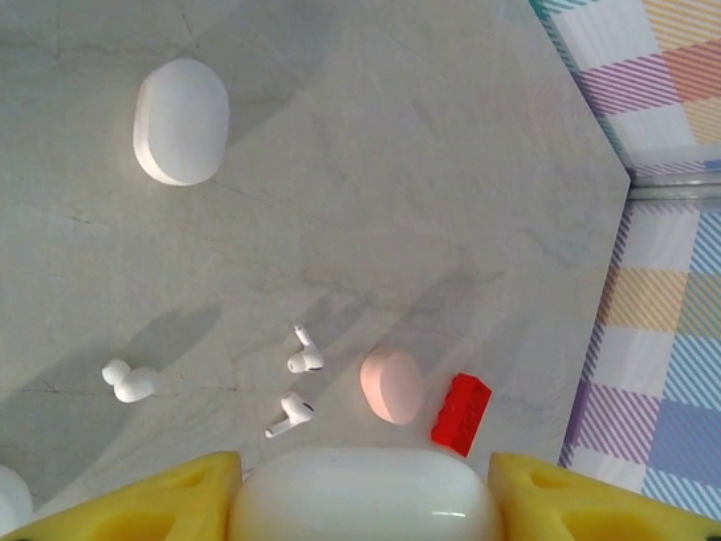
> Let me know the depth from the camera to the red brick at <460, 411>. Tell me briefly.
Approximately 43.3 cm.
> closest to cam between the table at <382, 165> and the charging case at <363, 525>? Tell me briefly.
the charging case
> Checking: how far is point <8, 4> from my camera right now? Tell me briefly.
It's 21.9 cm away.
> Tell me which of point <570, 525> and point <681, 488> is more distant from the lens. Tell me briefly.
Probably point <681, 488>.
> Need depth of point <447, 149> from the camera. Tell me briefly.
That's 42.9 cm.
